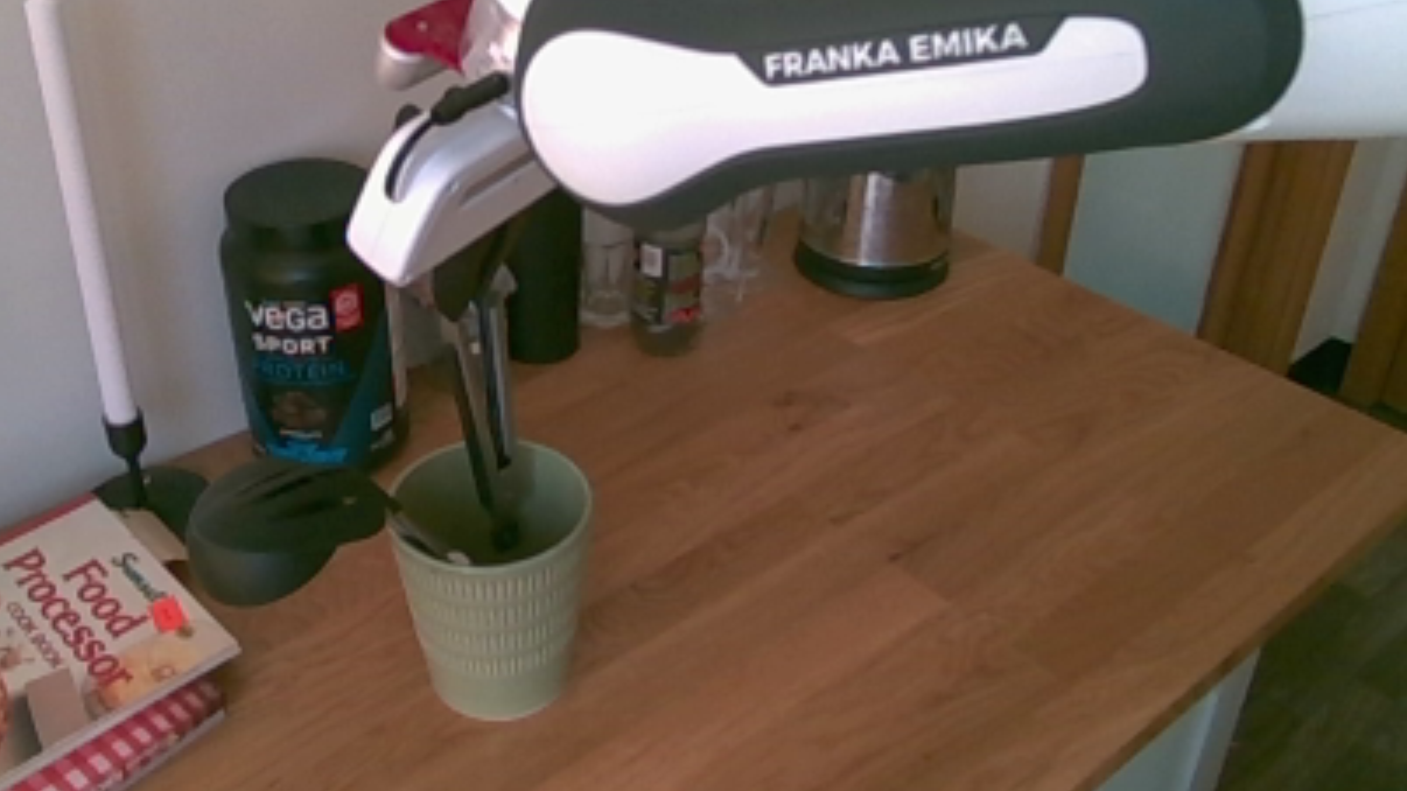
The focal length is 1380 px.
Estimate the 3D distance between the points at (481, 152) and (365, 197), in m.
0.058
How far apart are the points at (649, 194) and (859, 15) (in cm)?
10.0
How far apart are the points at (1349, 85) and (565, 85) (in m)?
0.241
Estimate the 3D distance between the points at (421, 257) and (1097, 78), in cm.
33.1
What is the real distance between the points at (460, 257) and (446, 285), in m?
0.032
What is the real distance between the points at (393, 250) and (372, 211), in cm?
2.0
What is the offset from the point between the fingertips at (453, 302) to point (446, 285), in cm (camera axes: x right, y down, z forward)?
-0.2, -1.0, -2.2
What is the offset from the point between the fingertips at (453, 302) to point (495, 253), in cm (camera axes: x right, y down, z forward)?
2.5, -2.7, -4.0
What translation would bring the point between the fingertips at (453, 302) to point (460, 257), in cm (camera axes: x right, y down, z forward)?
0.7, -2.5, -5.0
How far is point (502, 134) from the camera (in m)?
0.629
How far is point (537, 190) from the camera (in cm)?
70.7
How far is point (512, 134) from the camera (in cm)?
63.4
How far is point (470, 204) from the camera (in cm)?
65.0
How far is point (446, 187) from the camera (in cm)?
61.4
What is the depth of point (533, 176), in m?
0.690
